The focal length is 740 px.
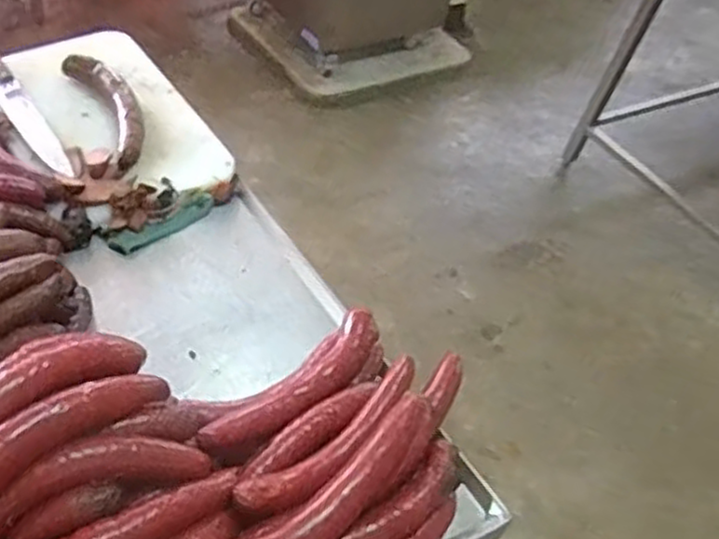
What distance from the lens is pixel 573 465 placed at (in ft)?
6.353

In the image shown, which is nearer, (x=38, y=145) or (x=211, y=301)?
(x=211, y=301)

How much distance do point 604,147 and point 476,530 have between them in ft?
7.119

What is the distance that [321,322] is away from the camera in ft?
3.205

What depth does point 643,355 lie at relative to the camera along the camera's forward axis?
2.112 meters

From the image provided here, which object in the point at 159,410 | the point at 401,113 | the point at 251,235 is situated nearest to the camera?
the point at 159,410

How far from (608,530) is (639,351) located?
20.02 inches

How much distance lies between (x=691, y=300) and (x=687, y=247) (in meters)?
0.230

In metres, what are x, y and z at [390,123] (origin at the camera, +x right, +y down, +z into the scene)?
(0.084, -0.509, 2.825)

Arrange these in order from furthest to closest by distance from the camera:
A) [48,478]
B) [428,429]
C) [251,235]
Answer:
[251,235], [428,429], [48,478]

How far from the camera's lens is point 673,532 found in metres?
1.875

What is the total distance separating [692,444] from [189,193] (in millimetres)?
1580

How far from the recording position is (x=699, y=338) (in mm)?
2286

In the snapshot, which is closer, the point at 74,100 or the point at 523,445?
the point at 74,100

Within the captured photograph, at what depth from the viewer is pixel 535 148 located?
2.764 metres

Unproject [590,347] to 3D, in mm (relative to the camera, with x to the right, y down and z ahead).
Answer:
(584, 220, 2130)

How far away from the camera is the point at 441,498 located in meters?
0.786

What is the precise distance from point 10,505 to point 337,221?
1.850m

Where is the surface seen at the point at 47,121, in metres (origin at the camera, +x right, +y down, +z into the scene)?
(-0.500, -0.240, 1.151)

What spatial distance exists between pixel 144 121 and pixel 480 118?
73.63 inches

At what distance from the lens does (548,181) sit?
2.667m

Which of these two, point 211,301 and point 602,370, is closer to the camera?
point 211,301

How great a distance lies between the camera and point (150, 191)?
105.2 centimetres
